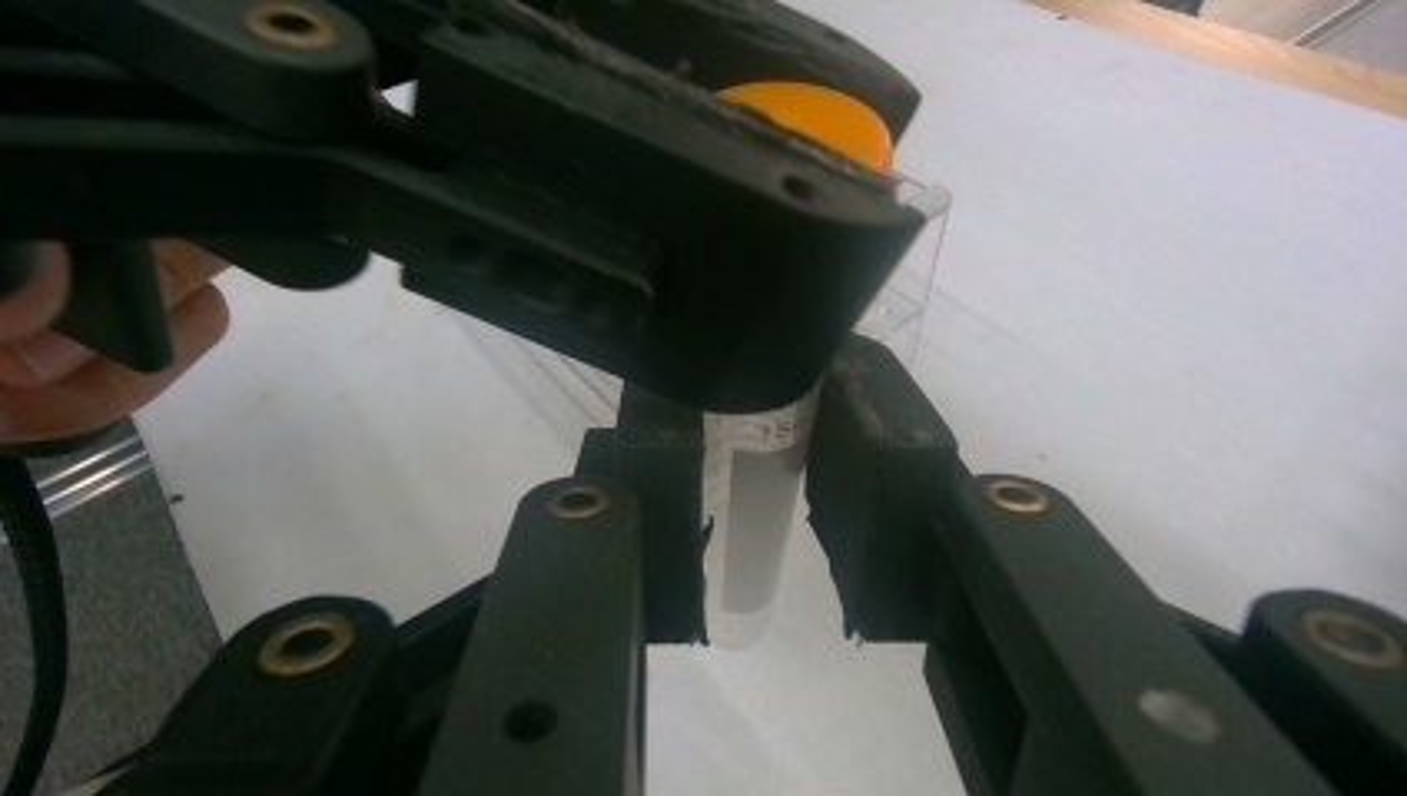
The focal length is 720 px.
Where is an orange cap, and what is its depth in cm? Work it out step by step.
Position in the image: (817, 111)
Edge pixels: (756, 84), (891, 146)
Span in the image = √((891 - 756)² + (146 - 84)²) = 149 px
True span ≈ 1.4 cm
Distance from the camera = focal length · true span / span in the image = 720 · 1.4 / 149 = 6.8 cm
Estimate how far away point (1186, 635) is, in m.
0.060
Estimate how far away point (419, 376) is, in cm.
25.3
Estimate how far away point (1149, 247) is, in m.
0.280
